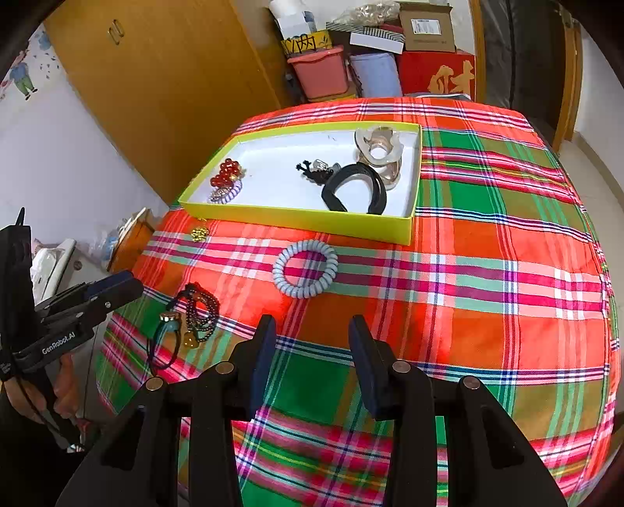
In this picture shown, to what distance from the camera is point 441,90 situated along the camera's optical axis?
0.776 meters

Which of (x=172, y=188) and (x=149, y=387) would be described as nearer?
(x=149, y=387)

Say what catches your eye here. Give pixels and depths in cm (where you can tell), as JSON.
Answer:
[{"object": "black band", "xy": [357, 187]}, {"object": "cabinet", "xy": [164, 78]}, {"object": "pale spiral tie", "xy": [305, 269]}, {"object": "yellow tray", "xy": [304, 220], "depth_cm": 20.6}, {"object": "plaid cloth", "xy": [488, 281], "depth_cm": 14.5}, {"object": "black clip", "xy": [316, 172], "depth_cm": 23.7}]

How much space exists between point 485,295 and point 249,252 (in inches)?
8.30

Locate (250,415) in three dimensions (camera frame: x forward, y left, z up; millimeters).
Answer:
(65, 20, -50)

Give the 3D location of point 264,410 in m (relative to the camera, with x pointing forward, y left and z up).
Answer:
(0.145, 0.032, -0.106)

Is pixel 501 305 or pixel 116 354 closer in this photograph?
pixel 501 305

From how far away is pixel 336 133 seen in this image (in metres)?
0.274

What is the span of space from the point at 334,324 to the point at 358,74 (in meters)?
1.033

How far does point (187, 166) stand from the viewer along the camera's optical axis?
2.949 feet

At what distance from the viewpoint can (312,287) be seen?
0.180 m

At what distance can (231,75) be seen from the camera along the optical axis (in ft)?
1.830

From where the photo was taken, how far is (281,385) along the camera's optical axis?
0.153 metres

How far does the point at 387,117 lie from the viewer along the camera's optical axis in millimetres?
299

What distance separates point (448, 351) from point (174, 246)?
0.316 metres

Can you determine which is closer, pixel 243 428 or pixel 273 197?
pixel 243 428

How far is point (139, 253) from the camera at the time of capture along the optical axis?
2.464ft

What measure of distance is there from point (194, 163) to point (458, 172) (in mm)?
996
